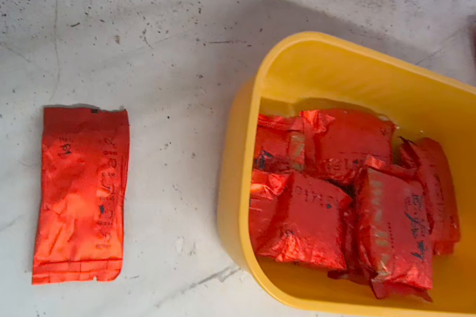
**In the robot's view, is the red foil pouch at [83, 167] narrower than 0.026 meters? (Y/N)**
N

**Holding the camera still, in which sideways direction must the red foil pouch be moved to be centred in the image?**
right

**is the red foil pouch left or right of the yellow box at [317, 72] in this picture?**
left

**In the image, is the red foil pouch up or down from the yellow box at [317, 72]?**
down

